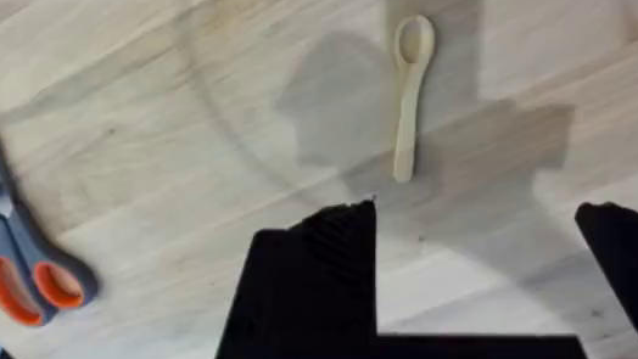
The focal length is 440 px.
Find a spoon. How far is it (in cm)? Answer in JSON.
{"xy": [409, 90], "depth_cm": 29.3}
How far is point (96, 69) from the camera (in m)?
0.293
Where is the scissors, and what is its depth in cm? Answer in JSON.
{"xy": [27, 267], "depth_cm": 33.9}
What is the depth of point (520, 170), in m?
0.316
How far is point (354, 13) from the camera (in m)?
0.278
